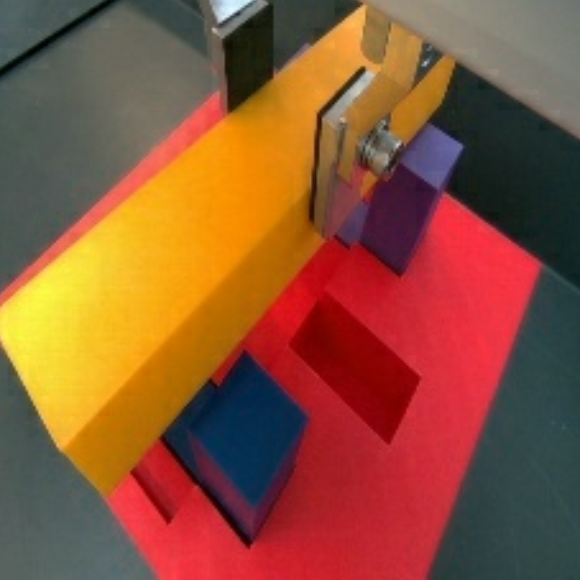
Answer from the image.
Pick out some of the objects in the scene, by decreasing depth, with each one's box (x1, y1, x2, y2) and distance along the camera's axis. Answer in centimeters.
- purple block: [360, 125, 462, 276]; 20.8 cm
- blue block: [161, 383, 217, 483]; 19.6 cm
- blue block: [189, 353, 307, 542]; 13.4 cm

